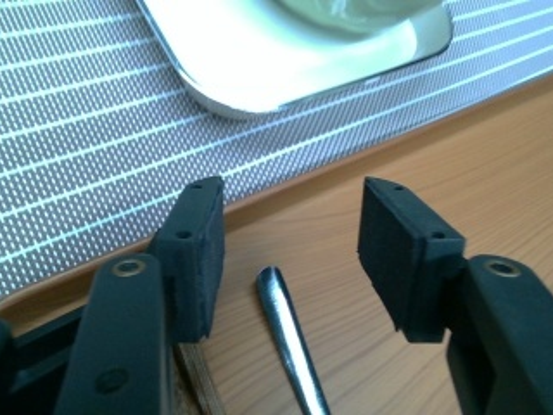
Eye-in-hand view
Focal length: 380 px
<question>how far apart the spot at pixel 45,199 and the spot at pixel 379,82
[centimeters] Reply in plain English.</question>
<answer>From the spot at pixel 45,199 to the spot at pixel 379,82 it is 15.2 centimetres.</answer>
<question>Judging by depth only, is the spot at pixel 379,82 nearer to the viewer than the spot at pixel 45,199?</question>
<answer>no</answer>
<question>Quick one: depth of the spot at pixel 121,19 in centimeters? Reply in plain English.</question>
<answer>The z-distance from the camera to the spot at pixel 121,19 is 14.6 centimetres.</answer>
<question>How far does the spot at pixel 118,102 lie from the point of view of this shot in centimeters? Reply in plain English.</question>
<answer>In this image, the depth of the spot at pixel 118,102 is roughly 13.4 centimetres.</answer>
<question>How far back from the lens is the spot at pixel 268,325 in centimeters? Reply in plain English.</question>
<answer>Measured from the camera, the spot at pixel 268,325 is 12.2 centimetres away.</answer>
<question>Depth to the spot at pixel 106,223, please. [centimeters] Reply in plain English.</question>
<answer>The distance between the lens and the spot at pixel 106,223 is 12.0 centimetres.</answer>
